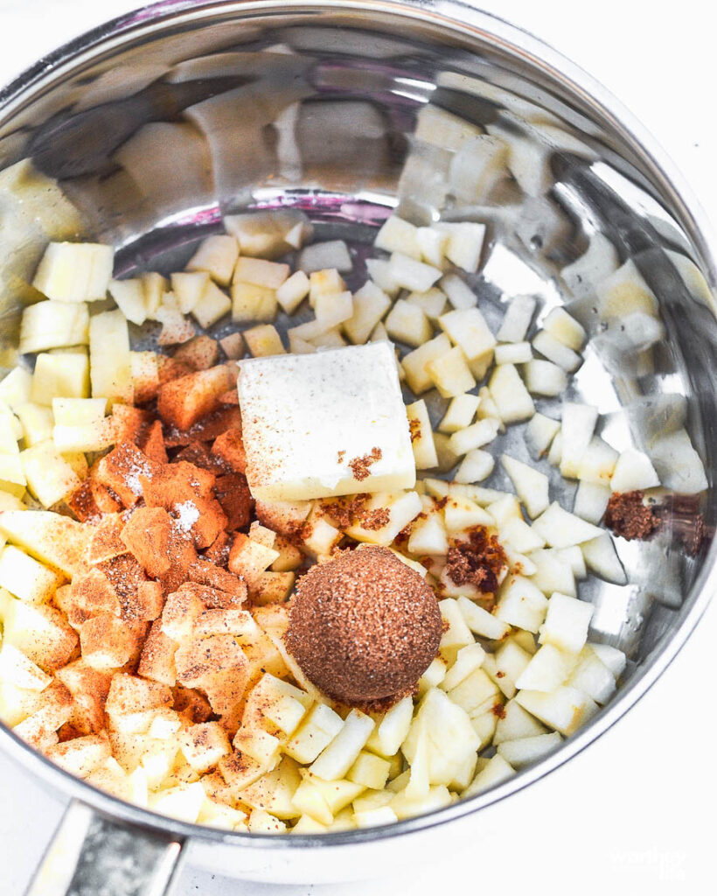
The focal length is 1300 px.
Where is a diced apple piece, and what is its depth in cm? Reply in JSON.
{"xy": [110, 358], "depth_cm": 30.8}
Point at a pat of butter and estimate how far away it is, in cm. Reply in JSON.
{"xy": [324, 424], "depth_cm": 29.2}
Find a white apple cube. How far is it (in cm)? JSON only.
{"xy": [559, 708], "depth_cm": 28.1}
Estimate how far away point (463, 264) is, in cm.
32.4
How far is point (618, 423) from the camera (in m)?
0.316
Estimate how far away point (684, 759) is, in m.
0.298
